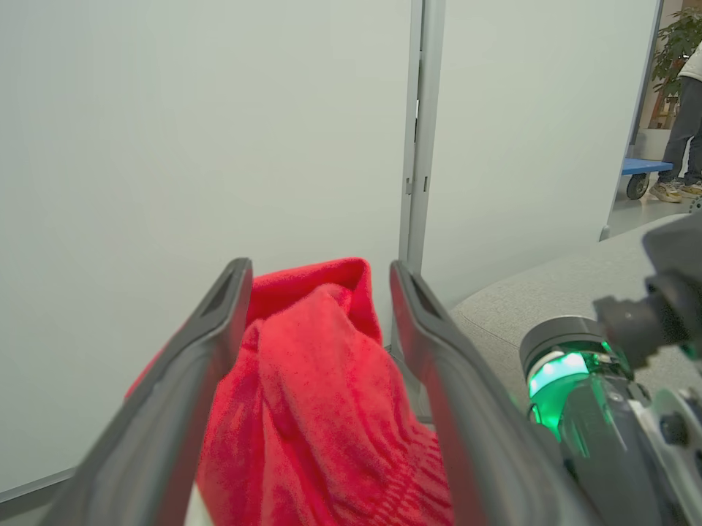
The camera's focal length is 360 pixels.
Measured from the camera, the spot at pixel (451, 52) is 29 in away.
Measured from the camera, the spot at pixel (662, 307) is 4 in away.
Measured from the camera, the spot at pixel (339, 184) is 27 in away.
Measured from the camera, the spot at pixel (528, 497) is 2 in away.
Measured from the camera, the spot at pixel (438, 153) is 31 in away.
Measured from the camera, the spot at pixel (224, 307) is 3 in away.
